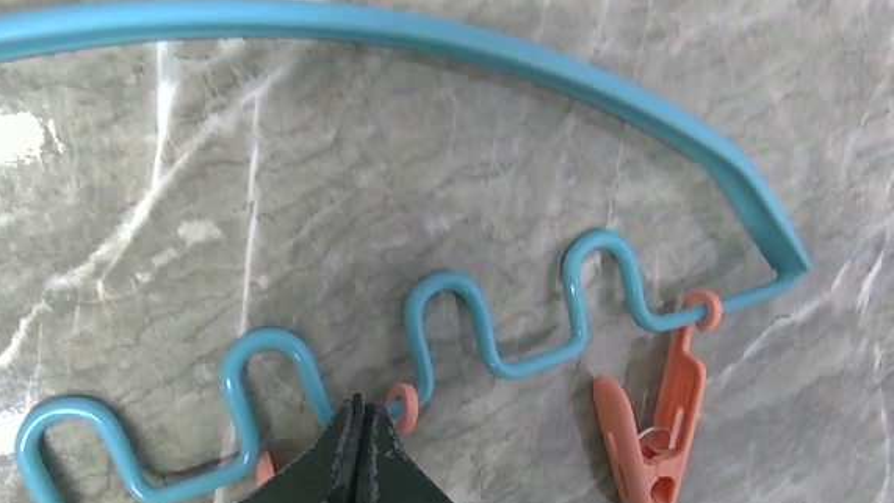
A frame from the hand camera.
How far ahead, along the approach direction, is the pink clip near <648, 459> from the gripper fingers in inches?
~0.6 inches
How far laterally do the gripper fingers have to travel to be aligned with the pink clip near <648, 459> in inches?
3.4 inches to the right
